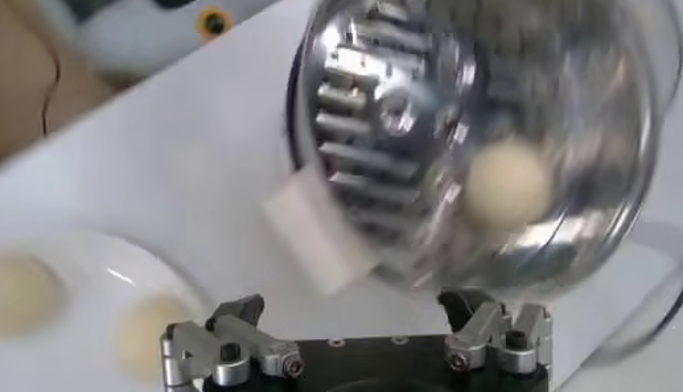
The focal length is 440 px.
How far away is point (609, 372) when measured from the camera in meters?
0.565

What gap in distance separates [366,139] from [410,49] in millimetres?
93

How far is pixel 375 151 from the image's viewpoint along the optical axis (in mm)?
376

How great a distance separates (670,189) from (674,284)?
0.436ft

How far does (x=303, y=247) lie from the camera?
31.4 centimetres

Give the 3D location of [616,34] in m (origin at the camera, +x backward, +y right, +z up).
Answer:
(-0.366, 0.229, 0.134)

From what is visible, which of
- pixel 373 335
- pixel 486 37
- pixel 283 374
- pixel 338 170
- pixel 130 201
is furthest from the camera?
pixel 373 335

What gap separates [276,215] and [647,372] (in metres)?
0.573

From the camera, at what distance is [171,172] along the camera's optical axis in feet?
1.557

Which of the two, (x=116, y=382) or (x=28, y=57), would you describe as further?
(x=28, y=57)

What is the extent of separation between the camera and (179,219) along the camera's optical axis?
47.5cm

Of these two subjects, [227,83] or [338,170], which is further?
[227,83]

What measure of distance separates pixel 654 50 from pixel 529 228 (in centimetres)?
44.9

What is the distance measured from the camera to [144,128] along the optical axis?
0.468m

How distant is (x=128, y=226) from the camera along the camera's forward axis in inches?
18.06

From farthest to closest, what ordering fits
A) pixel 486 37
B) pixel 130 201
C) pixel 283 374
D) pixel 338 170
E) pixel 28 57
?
pixel 28 57 > pixel 130 201 > pixel 486 37 > pixel 338 170 > pixel 283 374

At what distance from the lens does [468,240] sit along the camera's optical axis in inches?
15.46

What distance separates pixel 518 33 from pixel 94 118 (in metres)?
0.439

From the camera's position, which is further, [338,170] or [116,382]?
[116,382]

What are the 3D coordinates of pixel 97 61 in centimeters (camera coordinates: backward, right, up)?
(-94.1, -53.9, 29.7)

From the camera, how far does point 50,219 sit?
0.436 metres

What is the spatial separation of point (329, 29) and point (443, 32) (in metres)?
0.113

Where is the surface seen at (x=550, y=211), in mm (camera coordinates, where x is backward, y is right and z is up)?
(-376, 179, -14)
